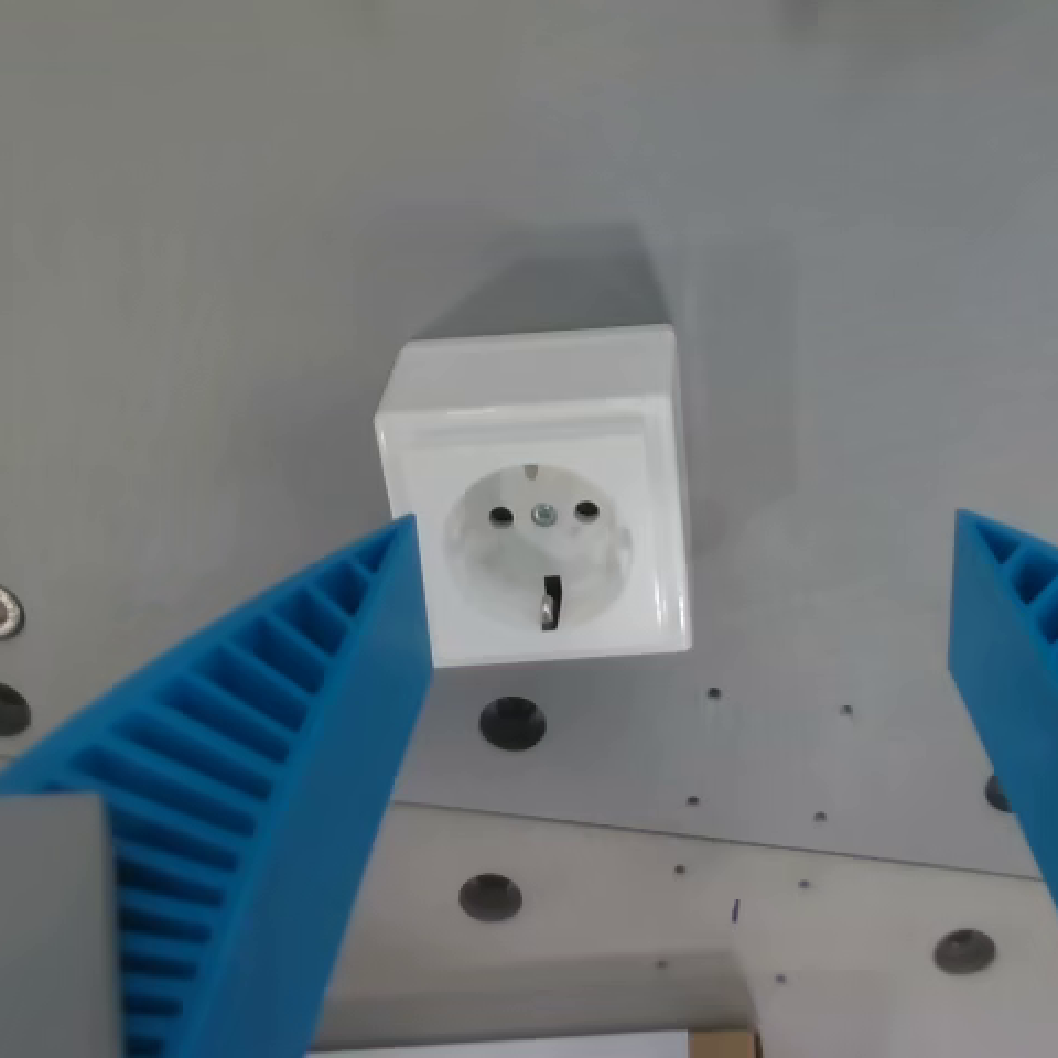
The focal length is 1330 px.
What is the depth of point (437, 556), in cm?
28.3
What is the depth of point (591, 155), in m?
0.291
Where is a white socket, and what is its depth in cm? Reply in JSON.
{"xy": [532, 446], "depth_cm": 27.1}
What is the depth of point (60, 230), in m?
0.297
